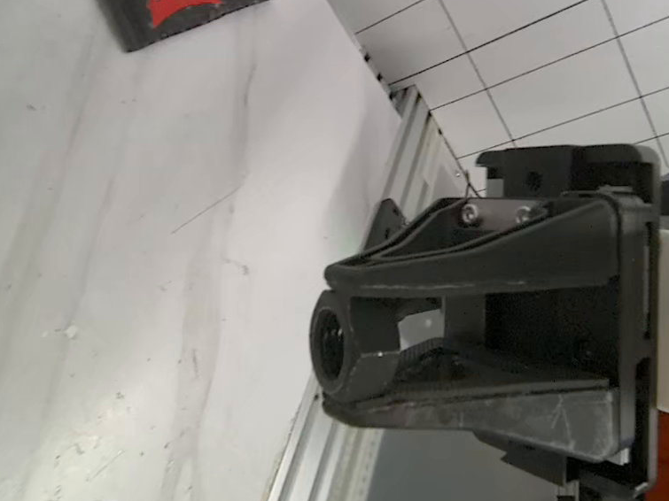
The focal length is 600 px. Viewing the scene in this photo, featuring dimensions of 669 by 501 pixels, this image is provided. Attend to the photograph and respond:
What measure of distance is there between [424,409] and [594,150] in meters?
0.09

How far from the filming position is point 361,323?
155mm

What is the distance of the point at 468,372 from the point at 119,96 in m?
0.33

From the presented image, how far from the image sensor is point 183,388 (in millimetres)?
409

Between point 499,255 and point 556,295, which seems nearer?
point 499,255

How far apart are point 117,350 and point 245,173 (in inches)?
6.91

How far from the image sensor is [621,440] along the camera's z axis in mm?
173

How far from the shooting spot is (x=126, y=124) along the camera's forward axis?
409 millimetres

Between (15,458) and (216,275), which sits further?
(216,275)

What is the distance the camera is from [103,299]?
0.37 meters

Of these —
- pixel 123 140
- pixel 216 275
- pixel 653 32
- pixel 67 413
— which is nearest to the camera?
pixel 67 413

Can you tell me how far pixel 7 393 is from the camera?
1.063 feet

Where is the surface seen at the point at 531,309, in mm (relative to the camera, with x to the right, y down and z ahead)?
(63, 17, 191)

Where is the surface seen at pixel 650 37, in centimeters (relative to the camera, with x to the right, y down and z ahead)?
(36.2, -22.9, 65.2)

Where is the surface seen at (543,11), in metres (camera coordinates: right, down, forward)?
(0.244, -0.261, 0.664)

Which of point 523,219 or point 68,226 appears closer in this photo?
point 523,219

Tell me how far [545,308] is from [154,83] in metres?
0.34

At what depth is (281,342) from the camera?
489 mm

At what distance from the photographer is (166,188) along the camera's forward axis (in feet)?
1.39

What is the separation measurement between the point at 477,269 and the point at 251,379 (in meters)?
0.33

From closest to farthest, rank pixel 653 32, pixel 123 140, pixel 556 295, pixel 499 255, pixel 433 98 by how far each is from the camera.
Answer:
pixel 499 255, pixel 556 295, pixel 123 140, pixel 653 32, pixel 433 98

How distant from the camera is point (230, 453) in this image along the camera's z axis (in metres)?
0.43

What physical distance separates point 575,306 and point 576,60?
604 millimetres
